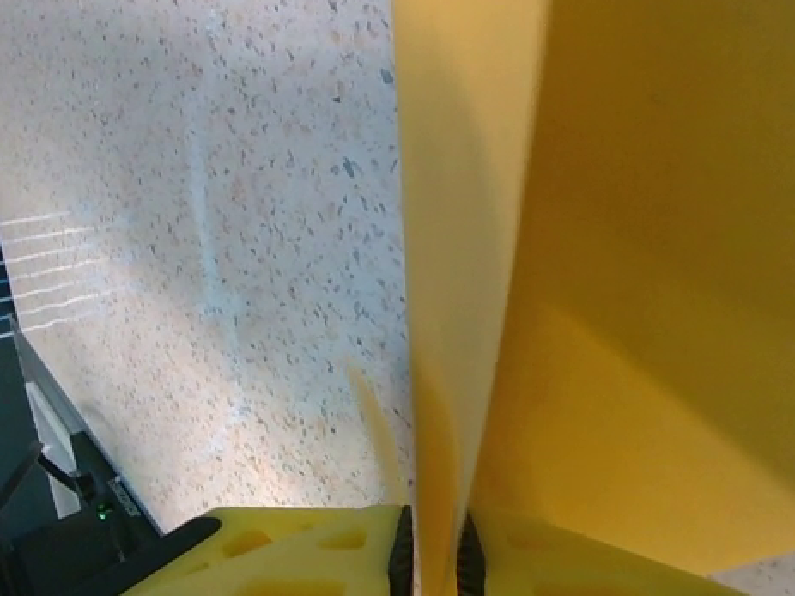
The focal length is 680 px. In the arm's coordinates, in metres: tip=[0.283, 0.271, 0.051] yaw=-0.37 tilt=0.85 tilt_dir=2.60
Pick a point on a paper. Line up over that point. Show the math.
Paper: at (697, 212)
Going straight down, the gripper lands at: (599, 435)
Gap right in the picture ≈ 0.013 m
Gap up in the picture ≈ 0.041 m
Picture right, in the arm's axes = (cos(yaw), sin(yaw)) = (cos(-0.37), sin(-0.37)) = (0.932, -0.362)
Picture up, in the arm's axes = (-sin(yaw), cos(yaw)) = (0.362, 0.932)
Move = gap right × picture right + gap up × picture up = 0.013 × (0.932, -0.362) + 0.041 × (0.362, 0.932) = (0.027, 0.034) m
New position = tip + move = (0.283, 0.271) + (0.027, 0.034) = (0.310, 0.305) m
Distance to move = √(0.027² + 0.034²) = 0.043 m
Lined up to begin with (within 0.02 m)? 0.043 ≥ 0.02, so no
